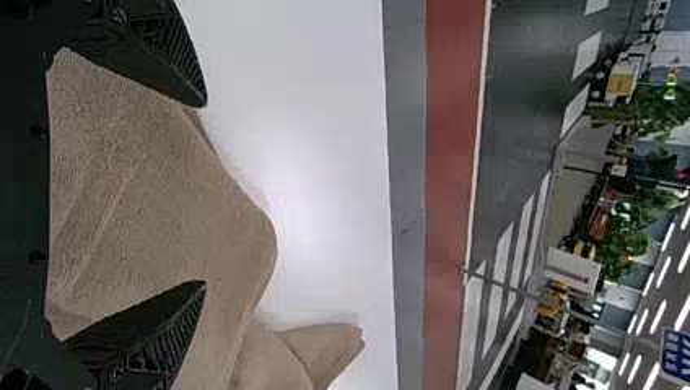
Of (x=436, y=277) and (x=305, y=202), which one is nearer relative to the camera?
(x=305, y=202)

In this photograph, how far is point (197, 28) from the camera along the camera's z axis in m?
0.259

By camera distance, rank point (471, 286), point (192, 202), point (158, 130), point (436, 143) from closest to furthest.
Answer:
point (158, 130)
point (192, 202)
point (436, 143)
point (471, 286)

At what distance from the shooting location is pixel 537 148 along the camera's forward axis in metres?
4.756

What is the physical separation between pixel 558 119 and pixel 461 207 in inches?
135.99

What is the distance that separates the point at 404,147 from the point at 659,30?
11.417m

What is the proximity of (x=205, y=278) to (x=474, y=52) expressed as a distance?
105.25 inches

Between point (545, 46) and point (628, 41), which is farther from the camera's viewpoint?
point (628, 41)

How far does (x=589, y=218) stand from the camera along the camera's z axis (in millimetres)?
9528

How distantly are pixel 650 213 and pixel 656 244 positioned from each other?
839mm

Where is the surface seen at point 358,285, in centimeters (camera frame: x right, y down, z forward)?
(2.0, 13.4, 51.4)

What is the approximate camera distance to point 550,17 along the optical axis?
148.92 inches

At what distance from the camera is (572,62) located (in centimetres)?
514.3

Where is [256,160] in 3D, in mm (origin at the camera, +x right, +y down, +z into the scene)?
(-82, -31, 327)

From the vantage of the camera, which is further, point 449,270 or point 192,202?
point 449,270

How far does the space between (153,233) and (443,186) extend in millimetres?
2554

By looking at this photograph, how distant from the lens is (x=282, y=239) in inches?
14.85

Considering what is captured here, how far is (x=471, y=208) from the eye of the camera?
325.5 cm

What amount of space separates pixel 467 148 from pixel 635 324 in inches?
378.47

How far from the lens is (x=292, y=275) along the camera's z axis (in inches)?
15.86

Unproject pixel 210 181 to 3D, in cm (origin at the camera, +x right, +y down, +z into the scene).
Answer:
(-10.9, -1.0, 28.6)

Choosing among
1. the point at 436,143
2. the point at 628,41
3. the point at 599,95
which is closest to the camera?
the point at 436,143

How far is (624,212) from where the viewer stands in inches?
383.65
